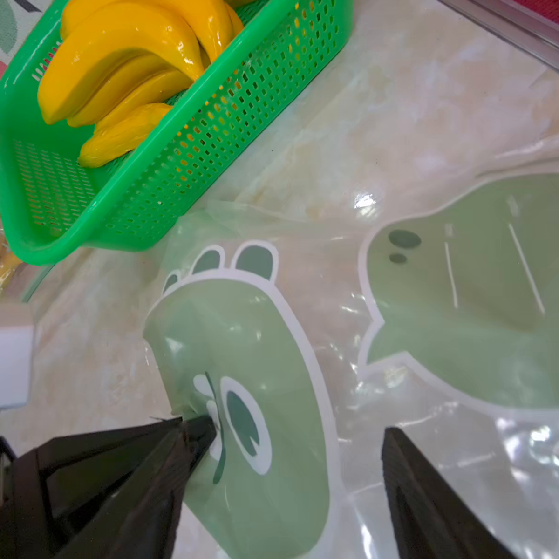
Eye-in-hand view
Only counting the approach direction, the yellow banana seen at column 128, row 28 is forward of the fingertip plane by 0.263 m.
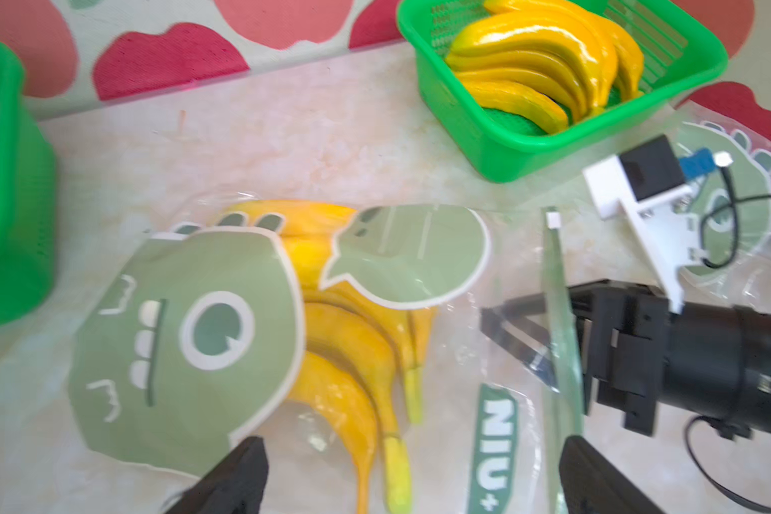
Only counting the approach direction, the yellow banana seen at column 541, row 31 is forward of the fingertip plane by 0.389 m.
